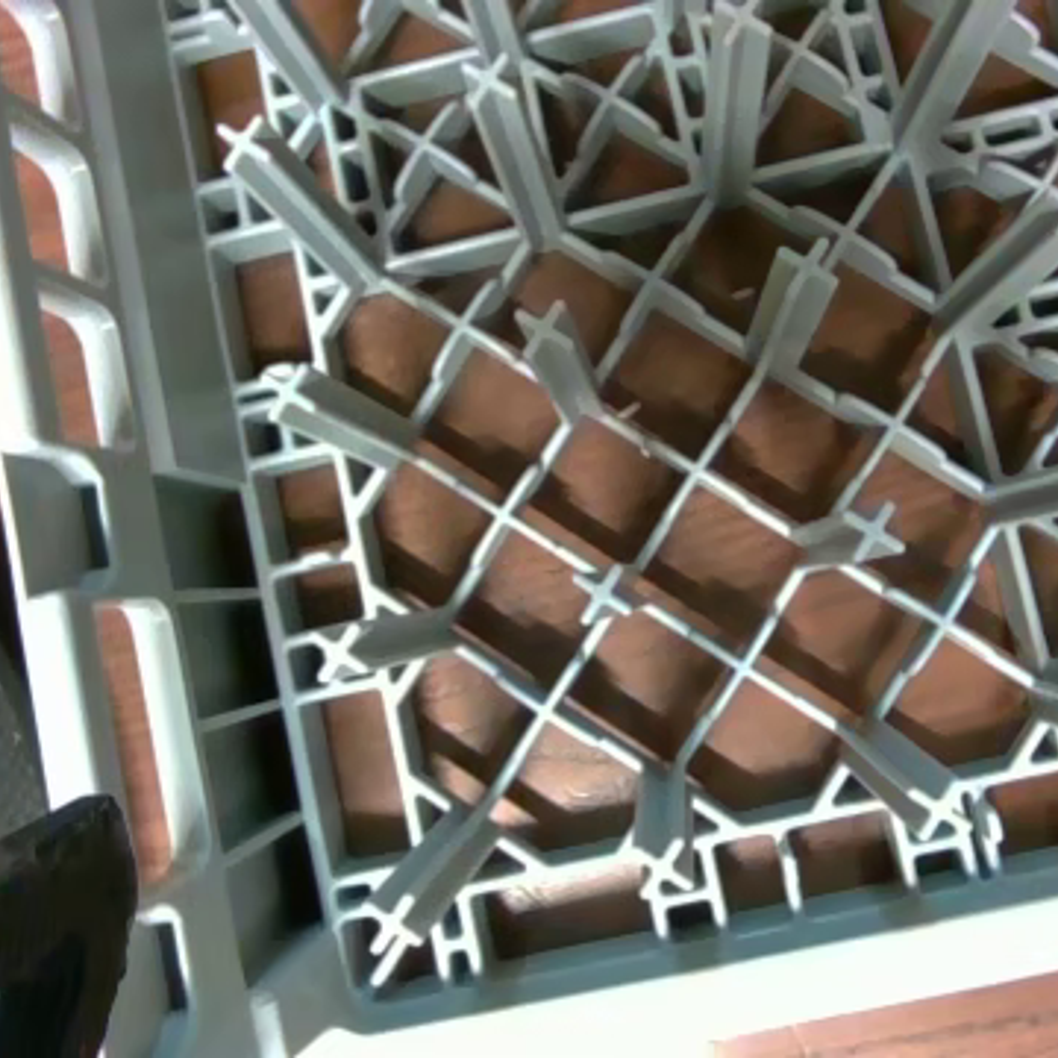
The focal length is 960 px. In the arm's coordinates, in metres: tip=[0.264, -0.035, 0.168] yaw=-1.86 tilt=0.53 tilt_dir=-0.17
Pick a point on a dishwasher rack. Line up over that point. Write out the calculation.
Dishwasher rack: pixel (121, 504)
Going straight down, the gripper lands at: (654, 709)
Error right in the picture ~ -0.118 m
Error up in the picture ~ 0.049 m
Picture right, in the arm's axes = (cos(yaw), sin(yaw)) = (cos(-1.86), sin(-1.86)) = (-0.285, -0.958)
Picture up, in the arm's axes = (-sin(yaw), cos(yaw)) = (0.958, -0.285)
Move = error right * picture right + error up * picture up = -0.118 * (-0.285, -0.958) + 0.049 * (0.958, -0.285) = (0.081, 0.099) m
New position = tip + move = (0.264, -0.035) + (0.081, 0.099) = (0.345, 0.064) m
Distance to move = sqrt(0.081**2 + 0.099**2) = 0.128 m
Lined up before the move (within 0.02 m)? 0.128 >= 0.02, so no
